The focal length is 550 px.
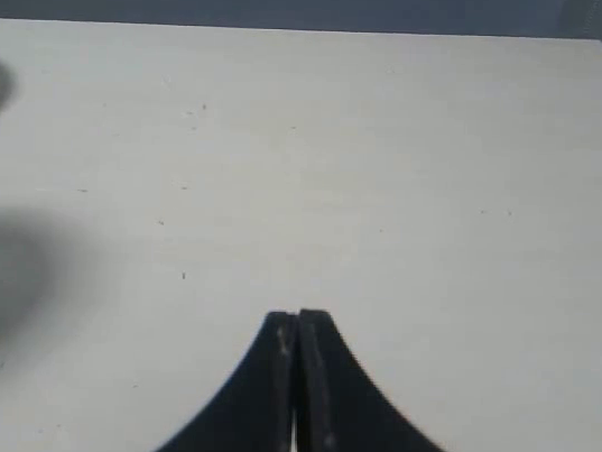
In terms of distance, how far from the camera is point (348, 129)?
47.9 centimetres

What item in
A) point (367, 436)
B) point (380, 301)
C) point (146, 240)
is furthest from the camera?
point (146, 240)

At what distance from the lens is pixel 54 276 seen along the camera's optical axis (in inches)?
13.46

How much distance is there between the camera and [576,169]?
44.9 centimetres

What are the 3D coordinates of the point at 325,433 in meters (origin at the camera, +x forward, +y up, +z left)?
(0.074, -0.027, -0.003)

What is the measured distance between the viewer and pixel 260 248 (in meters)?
0.366

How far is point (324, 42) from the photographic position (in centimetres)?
60.9

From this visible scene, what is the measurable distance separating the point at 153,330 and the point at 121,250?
2.76 inches

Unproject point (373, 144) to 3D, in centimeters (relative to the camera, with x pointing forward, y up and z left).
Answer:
(46.5, 6.9, -6.2)

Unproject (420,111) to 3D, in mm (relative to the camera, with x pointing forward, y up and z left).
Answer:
(506, 106, -111)

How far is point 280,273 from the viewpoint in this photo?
351 millimetres

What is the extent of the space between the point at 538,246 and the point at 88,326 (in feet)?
0.961

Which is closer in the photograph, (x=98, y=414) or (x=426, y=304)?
(x=98, y=414)

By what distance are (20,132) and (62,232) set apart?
0.446 feet

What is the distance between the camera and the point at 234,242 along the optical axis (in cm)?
37.0

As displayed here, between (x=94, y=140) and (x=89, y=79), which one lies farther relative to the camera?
(x=89, y=79)

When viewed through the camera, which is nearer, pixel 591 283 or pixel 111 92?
pixel 591 283

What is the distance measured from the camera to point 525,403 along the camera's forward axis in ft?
0.965

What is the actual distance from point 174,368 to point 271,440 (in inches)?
9.45

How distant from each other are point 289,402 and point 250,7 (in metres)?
0.853

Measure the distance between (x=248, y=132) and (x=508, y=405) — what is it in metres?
0.289

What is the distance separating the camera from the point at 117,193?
40.2cm

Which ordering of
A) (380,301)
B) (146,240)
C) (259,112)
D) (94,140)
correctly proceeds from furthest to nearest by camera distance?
(259,112), (94,140), (146,240), (380,301)
